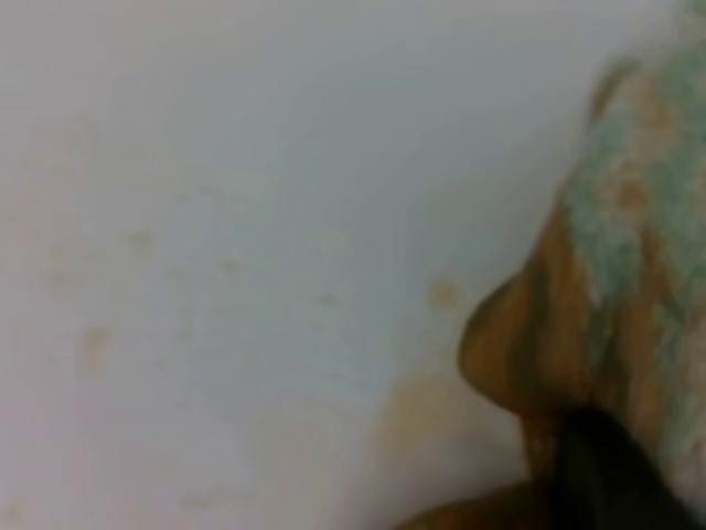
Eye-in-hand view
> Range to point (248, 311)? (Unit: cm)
Roughly 15.0 cm from the viewpoint.
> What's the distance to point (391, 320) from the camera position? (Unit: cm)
Roughly 15.1 cm.
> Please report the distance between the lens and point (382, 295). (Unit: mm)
I'd say 151 mm.
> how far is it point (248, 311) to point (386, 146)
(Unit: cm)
4.9 cm or so.
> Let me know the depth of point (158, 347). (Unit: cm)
I'd say 14.9 cm.
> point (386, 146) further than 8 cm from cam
yes
